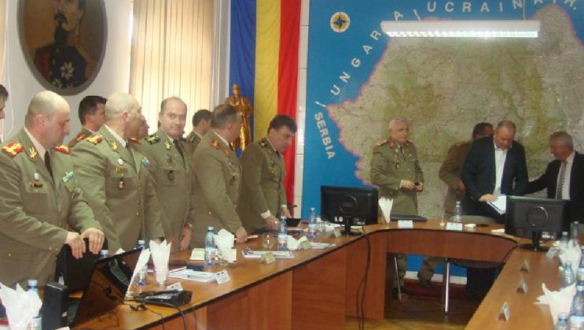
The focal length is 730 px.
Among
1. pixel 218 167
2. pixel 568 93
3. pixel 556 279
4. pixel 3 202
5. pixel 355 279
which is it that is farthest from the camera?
pixel 568 93

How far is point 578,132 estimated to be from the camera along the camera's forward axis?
696cm

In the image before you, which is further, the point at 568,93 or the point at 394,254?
the point at 568,93

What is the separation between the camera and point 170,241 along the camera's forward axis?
448cm

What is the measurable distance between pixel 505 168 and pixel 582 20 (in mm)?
1847

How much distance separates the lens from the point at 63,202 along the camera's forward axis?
3.22m

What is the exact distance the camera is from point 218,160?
467 cm

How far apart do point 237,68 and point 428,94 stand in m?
2.11

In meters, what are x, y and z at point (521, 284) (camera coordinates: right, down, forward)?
(1.12, 0.58, 3.56)

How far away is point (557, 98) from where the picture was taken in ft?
23.0

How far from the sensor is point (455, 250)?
5.63 meters

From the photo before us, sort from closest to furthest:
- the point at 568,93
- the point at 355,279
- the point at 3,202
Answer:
the point at 3,202 → the point at 355,279 → the point at 568,93

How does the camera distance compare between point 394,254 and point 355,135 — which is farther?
point 355,135

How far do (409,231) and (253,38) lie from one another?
3.28 metres

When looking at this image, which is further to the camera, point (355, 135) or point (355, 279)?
point (355, 135)

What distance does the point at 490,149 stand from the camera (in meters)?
6.23

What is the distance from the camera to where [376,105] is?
24.8 feet

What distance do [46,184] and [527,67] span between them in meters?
5.28

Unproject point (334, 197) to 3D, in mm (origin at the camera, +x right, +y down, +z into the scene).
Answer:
(310, 236, 5342)

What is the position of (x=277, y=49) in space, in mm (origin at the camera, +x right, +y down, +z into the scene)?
(-162, -1249, 7900)

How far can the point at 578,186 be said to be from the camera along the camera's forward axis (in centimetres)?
617

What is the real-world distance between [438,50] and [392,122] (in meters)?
1.41

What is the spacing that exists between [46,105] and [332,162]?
491cm
